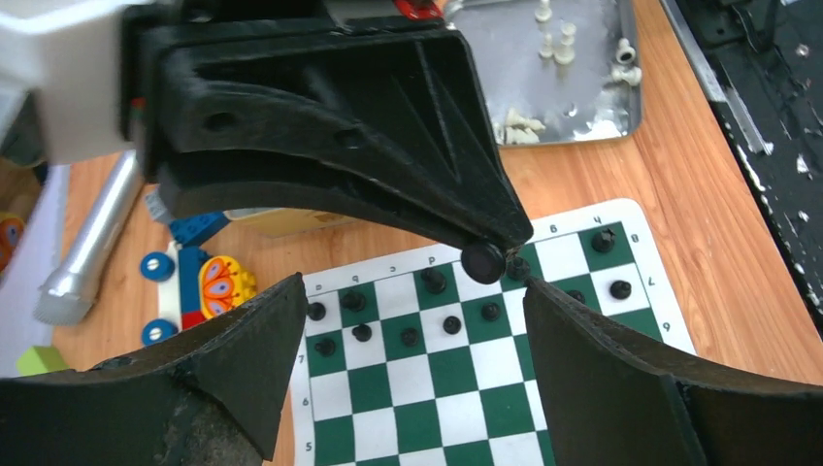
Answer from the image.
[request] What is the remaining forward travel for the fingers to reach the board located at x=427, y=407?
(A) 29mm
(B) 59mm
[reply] (A)
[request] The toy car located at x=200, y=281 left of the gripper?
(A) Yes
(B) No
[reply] (A)
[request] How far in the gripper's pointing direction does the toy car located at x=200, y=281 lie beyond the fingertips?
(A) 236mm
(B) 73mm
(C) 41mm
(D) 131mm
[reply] (D)
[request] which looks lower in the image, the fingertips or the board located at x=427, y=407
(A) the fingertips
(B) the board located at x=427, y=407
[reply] (B)
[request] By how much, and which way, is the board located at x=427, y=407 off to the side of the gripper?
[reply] 8mm to the right
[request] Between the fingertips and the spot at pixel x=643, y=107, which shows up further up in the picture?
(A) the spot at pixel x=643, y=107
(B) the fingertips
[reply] (A)
